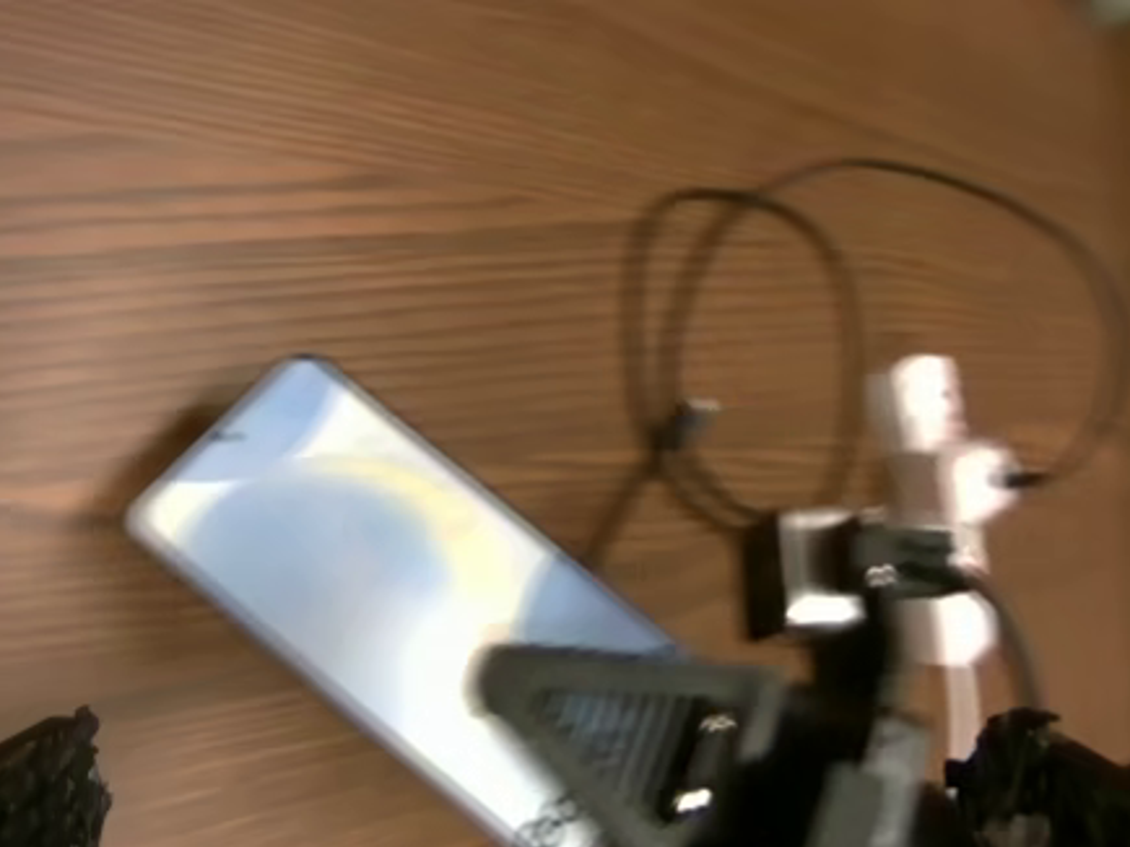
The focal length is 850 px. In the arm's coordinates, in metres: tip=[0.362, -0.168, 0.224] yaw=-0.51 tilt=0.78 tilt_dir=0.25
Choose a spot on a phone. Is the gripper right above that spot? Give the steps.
Phone: pixel (344, 541)
Spot straight below the gripper: (105, 594)
Gap right in the image ≈ 0.047 m
Gap up in the image ≈ 0.021 m
Image right, in the arm's axes = (cos(yaw), sin(yaw)) = (cos(-0.51), sin(-0.51)) = (0.873, -0.488)
Image up, in the arm's axes = (-sin(yaw), cos(yaw)) = (0.488, 0.873)
Move = gap right × image right + gap up × image up = 0.047 × (0.873, -0.488) + 0.021 × (0.488, 0.873) = (0.051, -0.005) m
Goal = tip + move = (0.362, -0.168) + (0.051, -0.005) = (0.413, -0.173) m
Length of the move = √(0.051² + (-0.005)²) = 0.051 m
Lined up (within 0.02 m)? 0.051 ≥ 0.02, so no
